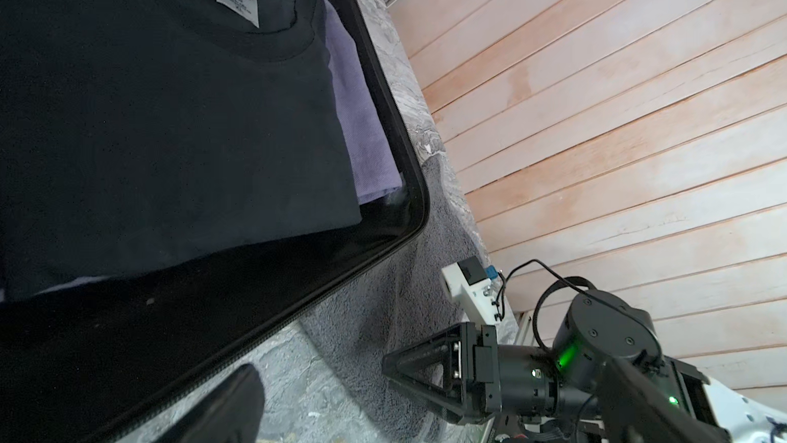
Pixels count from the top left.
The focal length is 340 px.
Which way should the camera pan to push the black shirt located at [162, 106] further from the centre of the view, left or right?
Options: right | left
right
To slide the black shirt located at [162, 106] toward the centre of the photo, which side of it should you push on, right or left?
Options: right | left
left
